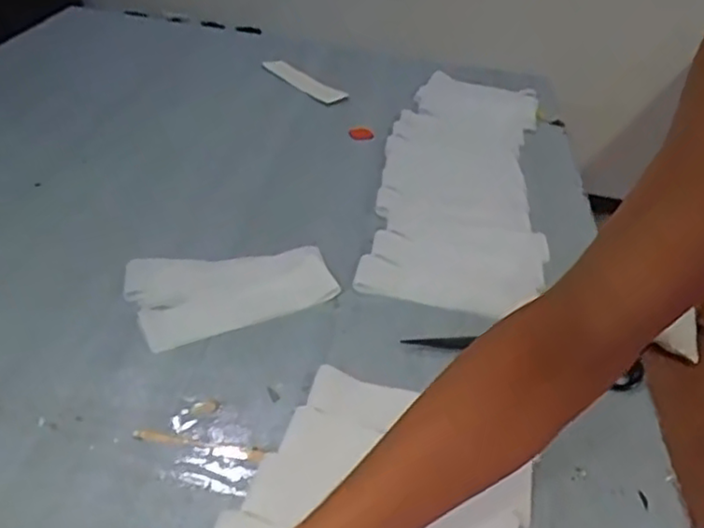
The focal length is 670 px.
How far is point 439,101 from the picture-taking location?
1.503 metres

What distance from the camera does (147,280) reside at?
85.9 centimetres

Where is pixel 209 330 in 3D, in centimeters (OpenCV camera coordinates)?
(-17.1, 8.0, 80.8)

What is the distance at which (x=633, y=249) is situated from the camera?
1.068ft

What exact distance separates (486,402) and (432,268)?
22.47 inches

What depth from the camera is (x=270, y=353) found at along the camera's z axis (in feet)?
2.546

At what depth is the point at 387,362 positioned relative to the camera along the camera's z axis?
2.565ft

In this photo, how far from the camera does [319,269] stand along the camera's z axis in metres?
0.896

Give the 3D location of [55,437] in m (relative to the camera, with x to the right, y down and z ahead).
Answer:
(-0.293, 0.172, 0.667)

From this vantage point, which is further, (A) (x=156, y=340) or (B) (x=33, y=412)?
(A) (x=156, y=340)

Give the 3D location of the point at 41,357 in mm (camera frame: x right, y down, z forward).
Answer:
(-338, 102, 732)

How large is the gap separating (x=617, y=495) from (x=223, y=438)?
0.398m

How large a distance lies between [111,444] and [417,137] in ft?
2.800

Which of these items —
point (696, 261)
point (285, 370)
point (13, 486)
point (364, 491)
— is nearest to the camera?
point (696, 261)

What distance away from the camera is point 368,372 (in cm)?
76.3

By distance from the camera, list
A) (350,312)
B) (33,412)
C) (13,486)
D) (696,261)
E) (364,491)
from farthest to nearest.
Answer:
1. (350,312)
2. (33,412)
3. (13,486)
4. (364,491)
5. (696,261)

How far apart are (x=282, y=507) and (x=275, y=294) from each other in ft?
1.019

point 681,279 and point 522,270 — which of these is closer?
point 681,279

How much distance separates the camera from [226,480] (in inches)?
25.14

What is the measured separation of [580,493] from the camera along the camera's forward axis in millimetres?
665

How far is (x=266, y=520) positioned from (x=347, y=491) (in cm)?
26.1

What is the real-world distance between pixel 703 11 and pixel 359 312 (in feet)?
7.618

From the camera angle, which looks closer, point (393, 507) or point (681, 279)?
point (681, 279)
